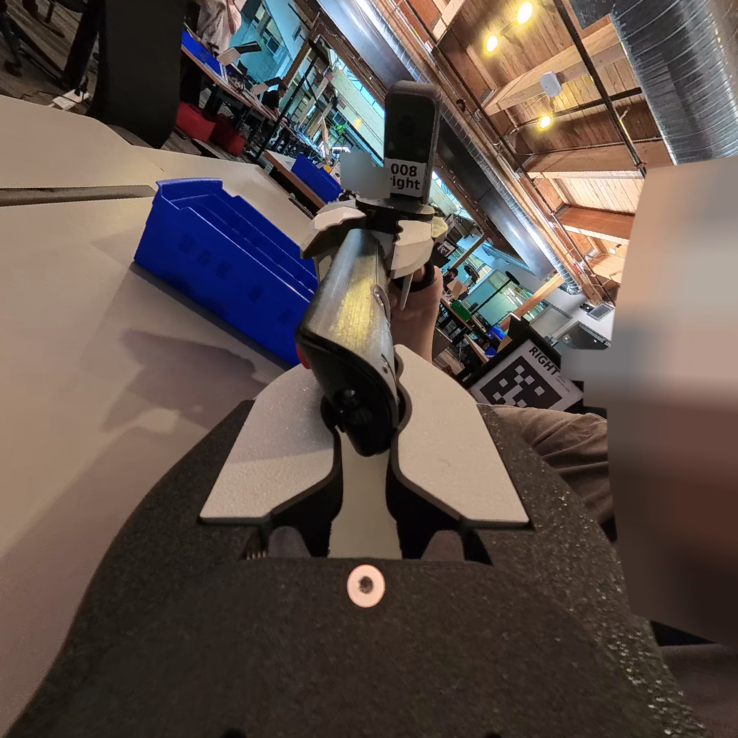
Give the depth of point (271, 640) relative to the camera.

approx. 0.043 m

How far away from the viewer does point (34, 432) sit?

approx. 0.198 m

In three-dimensional space, how far apart are point (200, 449) and point (175, 102)?

approx. 1.732 m

